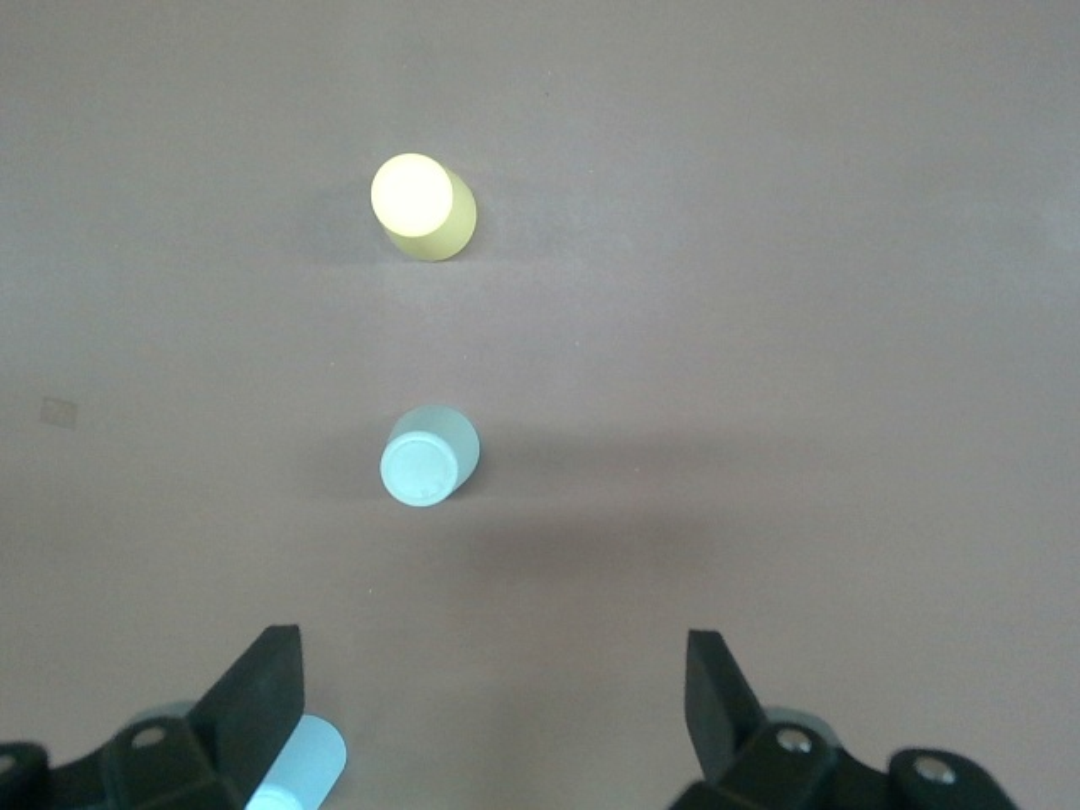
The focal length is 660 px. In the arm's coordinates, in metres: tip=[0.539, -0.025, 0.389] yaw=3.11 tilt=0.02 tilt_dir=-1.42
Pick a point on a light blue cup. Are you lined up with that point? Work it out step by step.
Light blue cup: at (432, 446)
Where the gripper would land: (528, 431)
Offset right in the image ≈ -0.067 m
Offset up in the image ≈ 0.002 m
Image right, in the arm's axes = (cos(yaw), sin(yaw)) = (cos(3.11), sin(3.11)) = (-1.000, 0.032)
Image up, in the arm's axes = (-sin(yaw), cos(yaw)) = (-0.032, -1.000)
Move = offset right * image right + offset up * image up = -0.067 * (-1.000, 0.032) + 0.002 * (-0.032, -1.000) = (0.067, -0.004) m
Goal = tip + move = (0.539, -0.025) + (0.067, -0.004) = (0.606, -0.029) m
Length of the move = sqrt(0.067^2 + (-0.004)^2) = 0.067 m
Lined up (within 0.02 m)? 0.067 >= 0.02, so no
